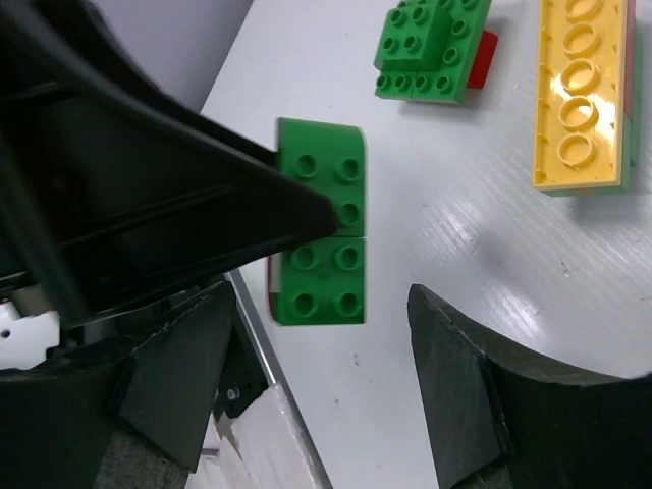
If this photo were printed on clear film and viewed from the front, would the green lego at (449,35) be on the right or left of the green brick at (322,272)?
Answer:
right
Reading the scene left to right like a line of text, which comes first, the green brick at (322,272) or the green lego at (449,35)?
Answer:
the green brick
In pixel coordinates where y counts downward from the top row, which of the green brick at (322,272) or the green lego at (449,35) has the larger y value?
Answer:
the green brick
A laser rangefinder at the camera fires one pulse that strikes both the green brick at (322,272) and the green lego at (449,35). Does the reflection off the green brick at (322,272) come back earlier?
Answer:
yes
